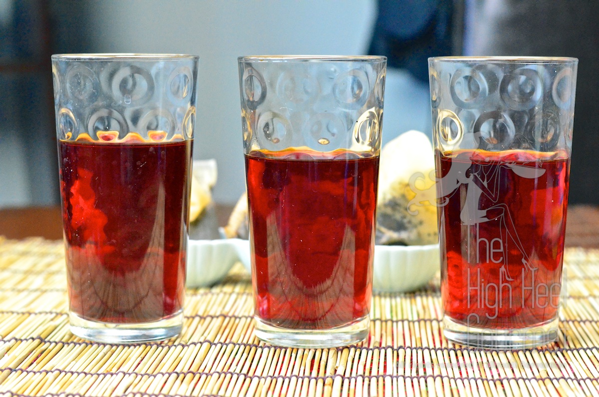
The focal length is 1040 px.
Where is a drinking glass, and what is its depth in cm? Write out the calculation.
Location: (312, 193)
Edge pixels: (312, 56), (312, 346)
Size in the image = 346 - 56 = 290 px
Real size ≈ 13.5 cm
Distance from the camera = focal length × real size / size in the image = 1040 × 13.5 / 290 = 48.4 cm
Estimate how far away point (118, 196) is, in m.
0.49
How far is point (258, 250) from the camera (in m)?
0.50
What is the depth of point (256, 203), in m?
0.50
